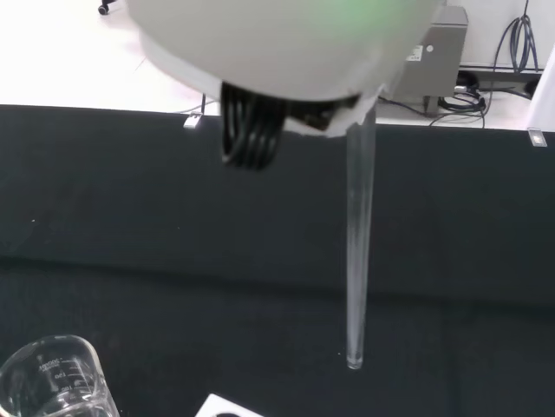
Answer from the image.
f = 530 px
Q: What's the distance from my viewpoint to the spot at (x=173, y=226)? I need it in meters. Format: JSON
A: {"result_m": 0.617}
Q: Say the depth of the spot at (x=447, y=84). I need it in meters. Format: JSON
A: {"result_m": 2.209}
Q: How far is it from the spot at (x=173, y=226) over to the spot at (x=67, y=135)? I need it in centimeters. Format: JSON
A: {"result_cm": 27.4}
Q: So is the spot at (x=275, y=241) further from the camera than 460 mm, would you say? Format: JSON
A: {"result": true}
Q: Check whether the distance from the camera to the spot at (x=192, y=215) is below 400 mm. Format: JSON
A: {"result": false}
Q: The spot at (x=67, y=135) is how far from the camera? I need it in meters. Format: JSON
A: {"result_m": 0.774}
